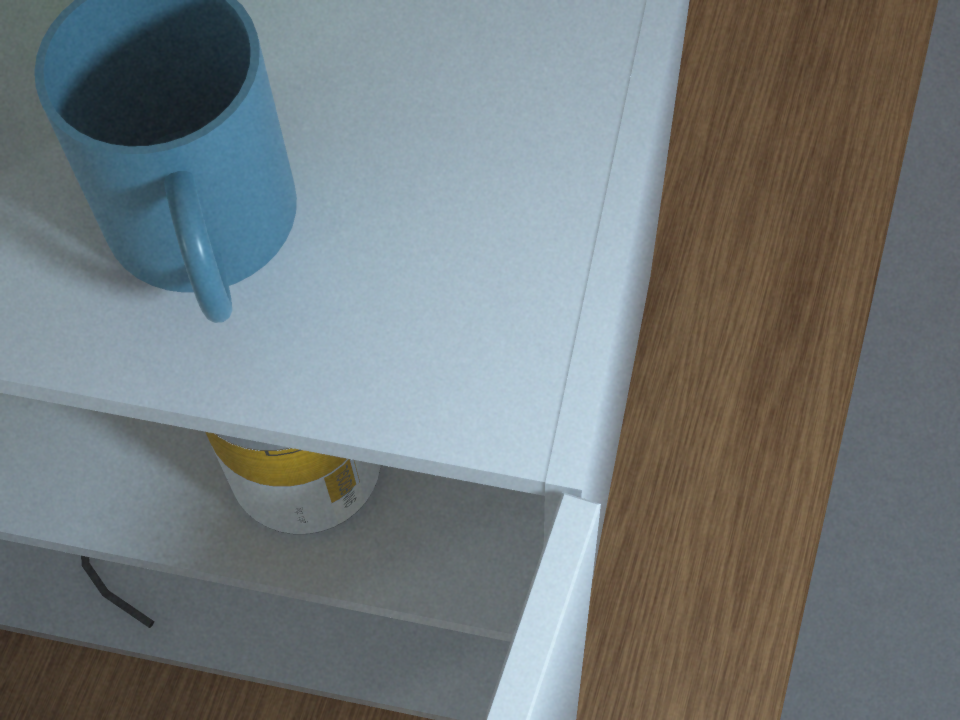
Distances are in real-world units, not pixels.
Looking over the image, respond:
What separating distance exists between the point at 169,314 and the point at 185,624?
15.57 inches

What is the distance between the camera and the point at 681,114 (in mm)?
1094

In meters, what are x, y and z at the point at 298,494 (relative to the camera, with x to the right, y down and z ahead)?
(-0.081, 0.060, 0.693)

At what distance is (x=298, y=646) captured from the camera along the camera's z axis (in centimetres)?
91.8

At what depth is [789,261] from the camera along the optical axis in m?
1.039

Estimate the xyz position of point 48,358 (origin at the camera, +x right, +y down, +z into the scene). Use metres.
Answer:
(-0.158, -0.001, 0.569)

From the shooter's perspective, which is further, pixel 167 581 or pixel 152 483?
pixel 167 581

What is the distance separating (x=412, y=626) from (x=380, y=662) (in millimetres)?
28

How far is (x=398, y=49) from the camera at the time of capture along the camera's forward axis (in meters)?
0.627

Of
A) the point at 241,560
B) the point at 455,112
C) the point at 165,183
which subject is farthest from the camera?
the point at 241,560

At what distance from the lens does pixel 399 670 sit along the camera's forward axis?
910 millimetres

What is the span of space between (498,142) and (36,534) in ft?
1.020

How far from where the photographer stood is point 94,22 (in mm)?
536

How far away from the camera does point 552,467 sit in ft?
1.785

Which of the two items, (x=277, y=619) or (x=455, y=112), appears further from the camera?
(x=277, y=619)

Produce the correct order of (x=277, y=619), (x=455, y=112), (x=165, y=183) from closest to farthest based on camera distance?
(x=165, y=183), (x=455, y=112), (x=277, y=619)

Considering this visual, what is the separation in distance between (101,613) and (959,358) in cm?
108.6

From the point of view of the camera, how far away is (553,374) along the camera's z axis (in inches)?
22.08

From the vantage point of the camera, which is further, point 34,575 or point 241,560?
point 34,575

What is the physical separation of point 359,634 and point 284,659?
4.6 cm

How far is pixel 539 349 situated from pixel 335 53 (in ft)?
0.515

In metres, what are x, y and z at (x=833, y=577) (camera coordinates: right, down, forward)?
(0.362, 0.223, 1.594)

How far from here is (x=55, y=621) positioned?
92.9 centimetres
